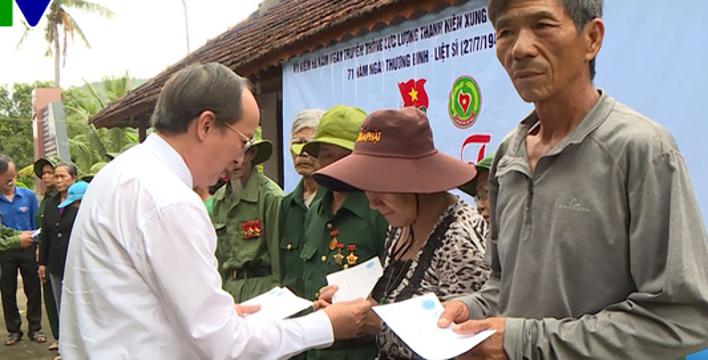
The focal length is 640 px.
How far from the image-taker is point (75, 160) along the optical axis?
25.5 m

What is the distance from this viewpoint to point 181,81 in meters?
1.93

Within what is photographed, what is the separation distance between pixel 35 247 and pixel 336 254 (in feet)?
20.1

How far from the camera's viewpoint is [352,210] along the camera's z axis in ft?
9.22

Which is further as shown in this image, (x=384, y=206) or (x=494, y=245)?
(x=384, y=206)

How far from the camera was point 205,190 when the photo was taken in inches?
199

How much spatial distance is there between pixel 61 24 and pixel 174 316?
1728 inches

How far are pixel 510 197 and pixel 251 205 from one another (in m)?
2.48

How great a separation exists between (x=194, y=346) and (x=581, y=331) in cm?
103

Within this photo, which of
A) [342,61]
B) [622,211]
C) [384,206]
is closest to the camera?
[622,211]

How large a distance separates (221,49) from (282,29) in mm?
3303

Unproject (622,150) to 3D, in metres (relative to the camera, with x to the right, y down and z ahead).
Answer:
(0.53, -0.06, 1.27)

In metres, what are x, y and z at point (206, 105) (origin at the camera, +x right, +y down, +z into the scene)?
(-0.44, -0.22, 1.89)

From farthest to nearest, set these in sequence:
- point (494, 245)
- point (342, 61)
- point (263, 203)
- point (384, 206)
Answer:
1. point (342, 61)
2. point (263, 203)
3. point (384, 206)
4. point (494, 245)

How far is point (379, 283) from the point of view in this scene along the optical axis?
2219mm

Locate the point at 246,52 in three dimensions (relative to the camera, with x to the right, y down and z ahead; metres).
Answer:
(-1.42, -1.68, 8.44)

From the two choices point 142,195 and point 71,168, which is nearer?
point 142,195

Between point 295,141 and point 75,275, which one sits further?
point 295,141

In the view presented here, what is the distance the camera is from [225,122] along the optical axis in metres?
1.93

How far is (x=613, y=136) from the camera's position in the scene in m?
1.30

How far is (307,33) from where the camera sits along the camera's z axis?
633cm

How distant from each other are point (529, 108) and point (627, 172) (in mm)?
2846

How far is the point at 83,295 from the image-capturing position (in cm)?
176
